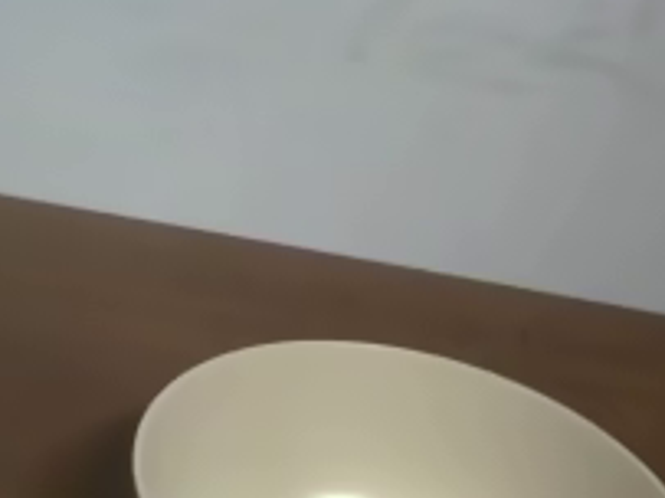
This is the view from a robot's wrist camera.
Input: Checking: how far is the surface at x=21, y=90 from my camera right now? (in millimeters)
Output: Depth: 609 mm.
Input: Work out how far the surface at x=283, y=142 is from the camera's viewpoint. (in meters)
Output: Roughly 0.621 m.
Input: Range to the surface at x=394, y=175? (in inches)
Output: Estimated at 24.8 in.
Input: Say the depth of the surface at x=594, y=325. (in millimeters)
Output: 625 mm.
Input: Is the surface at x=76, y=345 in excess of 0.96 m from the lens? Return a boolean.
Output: False
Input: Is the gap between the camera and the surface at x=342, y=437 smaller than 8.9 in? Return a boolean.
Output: False
